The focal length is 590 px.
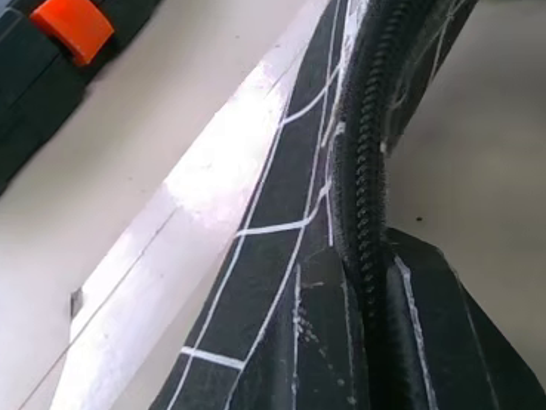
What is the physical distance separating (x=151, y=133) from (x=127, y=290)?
96 mm

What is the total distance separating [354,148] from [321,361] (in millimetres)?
32

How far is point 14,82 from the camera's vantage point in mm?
314

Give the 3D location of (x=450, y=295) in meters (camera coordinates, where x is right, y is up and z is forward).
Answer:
(0.021, -0.011, 0.068)

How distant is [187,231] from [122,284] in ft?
0.10

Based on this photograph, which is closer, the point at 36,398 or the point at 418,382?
the point at 418,382

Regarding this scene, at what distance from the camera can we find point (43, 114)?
0.33 m

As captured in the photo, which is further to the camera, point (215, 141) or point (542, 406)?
point (215, 141)

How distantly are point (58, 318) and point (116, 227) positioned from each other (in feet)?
0.15

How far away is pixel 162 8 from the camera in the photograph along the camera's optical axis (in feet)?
1.27

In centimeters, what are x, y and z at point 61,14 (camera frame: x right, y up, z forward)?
(-11.3, 10.2, 32.6)

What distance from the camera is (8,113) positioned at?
0.32 metres

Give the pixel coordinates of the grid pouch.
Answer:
(326,156)

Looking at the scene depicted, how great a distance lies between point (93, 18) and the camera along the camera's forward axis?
13.37 inches

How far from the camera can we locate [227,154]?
0.25 meters

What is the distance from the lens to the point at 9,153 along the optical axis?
1.055 feet

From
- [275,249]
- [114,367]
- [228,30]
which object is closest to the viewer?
[275,249]

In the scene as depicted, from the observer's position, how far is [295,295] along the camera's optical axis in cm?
7.1
